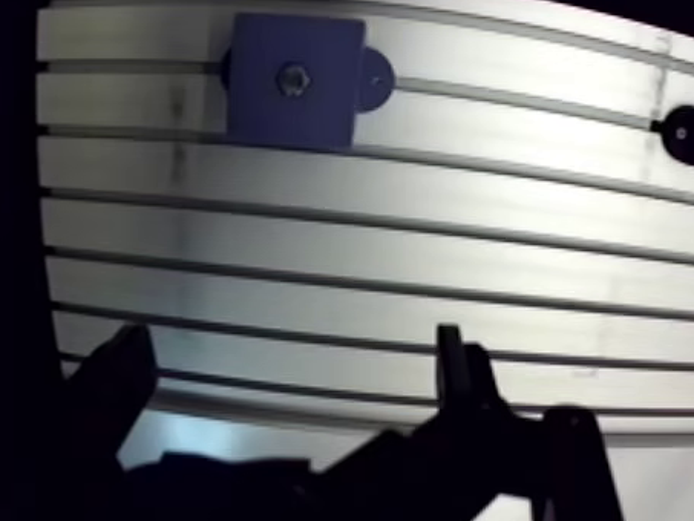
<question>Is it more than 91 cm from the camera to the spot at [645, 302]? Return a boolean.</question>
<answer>false</answer>
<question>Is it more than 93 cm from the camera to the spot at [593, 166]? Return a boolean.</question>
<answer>false</answer>
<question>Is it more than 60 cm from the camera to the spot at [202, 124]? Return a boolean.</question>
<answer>false</answer>
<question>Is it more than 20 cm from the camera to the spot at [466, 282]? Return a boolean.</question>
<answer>true</answer>
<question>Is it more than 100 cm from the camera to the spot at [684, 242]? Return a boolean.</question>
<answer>false</answer>
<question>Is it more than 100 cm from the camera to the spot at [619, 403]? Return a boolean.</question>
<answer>false</answer>
